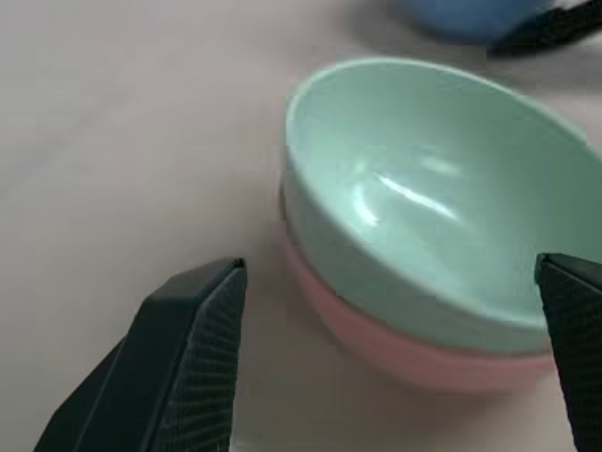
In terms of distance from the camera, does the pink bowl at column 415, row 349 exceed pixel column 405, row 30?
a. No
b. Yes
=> a.
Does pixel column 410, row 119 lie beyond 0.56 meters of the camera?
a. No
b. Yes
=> a.
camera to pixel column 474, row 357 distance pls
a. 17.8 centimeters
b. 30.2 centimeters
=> a.
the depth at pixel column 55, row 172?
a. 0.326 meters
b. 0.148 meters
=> a.
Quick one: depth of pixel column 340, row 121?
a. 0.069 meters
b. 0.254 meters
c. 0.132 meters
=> b.
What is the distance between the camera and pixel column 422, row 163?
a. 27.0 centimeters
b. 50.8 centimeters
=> a.
